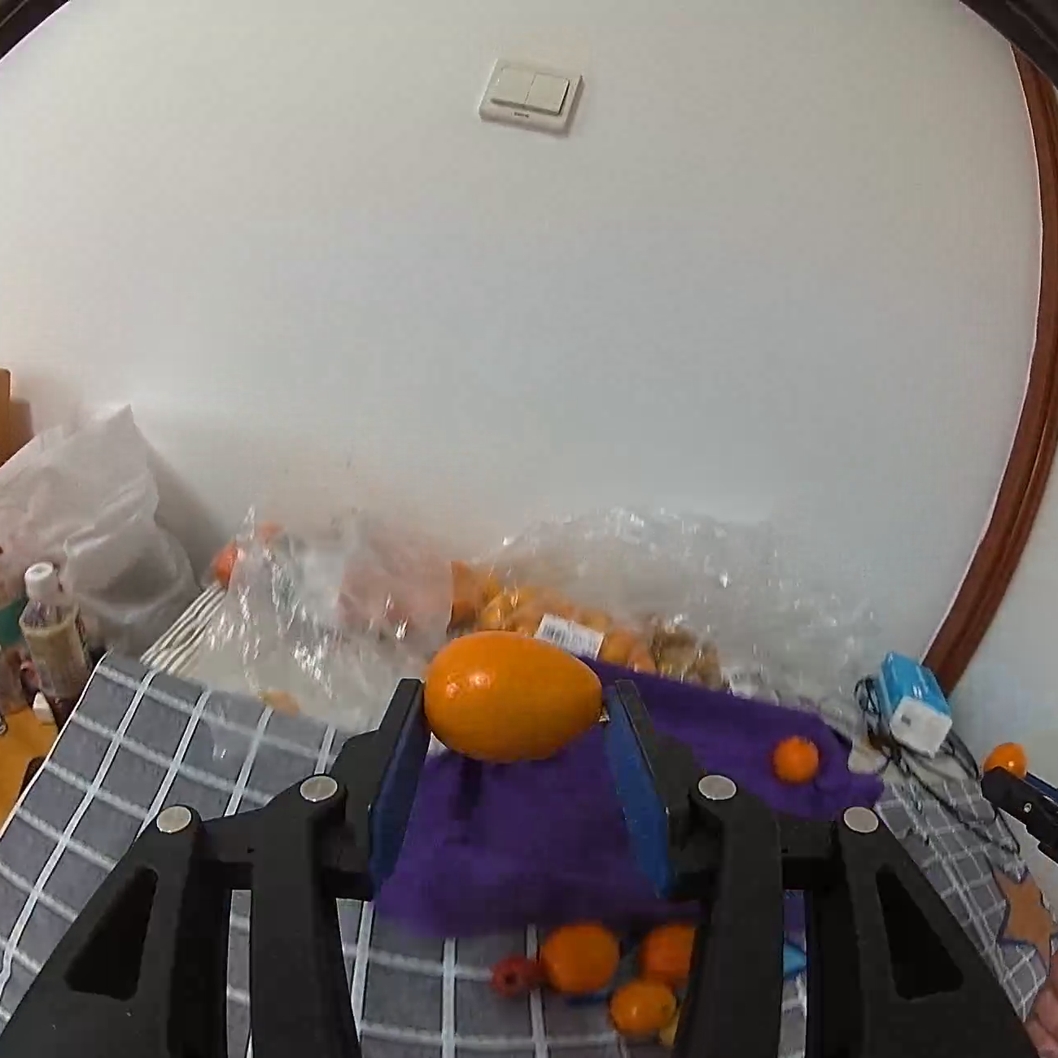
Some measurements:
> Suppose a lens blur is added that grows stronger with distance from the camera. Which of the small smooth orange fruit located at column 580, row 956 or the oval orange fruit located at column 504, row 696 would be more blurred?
the small smooth orange fruit
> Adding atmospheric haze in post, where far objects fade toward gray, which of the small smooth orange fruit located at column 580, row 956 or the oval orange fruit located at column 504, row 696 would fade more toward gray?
the small smooth orange fruit
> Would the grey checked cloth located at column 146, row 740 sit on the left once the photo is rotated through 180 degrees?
no
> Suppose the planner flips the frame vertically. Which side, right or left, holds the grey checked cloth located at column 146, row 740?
left
